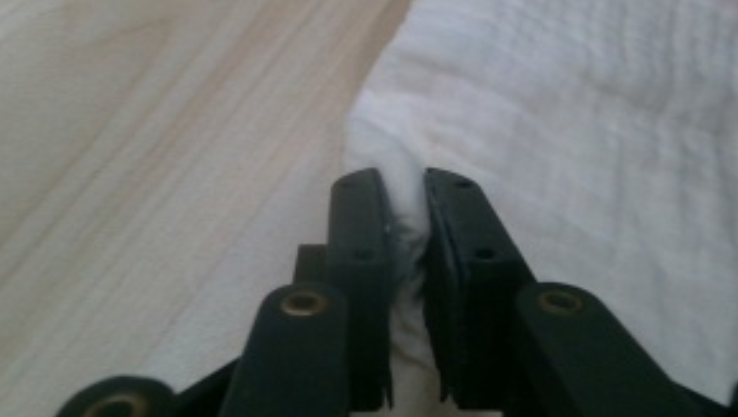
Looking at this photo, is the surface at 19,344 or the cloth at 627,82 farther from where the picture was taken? the cloth at 627,82
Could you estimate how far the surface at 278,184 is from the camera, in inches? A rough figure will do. 5 in
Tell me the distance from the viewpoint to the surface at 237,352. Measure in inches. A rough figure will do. 4 in
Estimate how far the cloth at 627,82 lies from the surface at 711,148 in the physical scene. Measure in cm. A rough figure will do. 2 cm
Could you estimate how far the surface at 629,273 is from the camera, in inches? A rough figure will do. 4 in
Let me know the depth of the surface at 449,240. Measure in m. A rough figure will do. 0.08 m
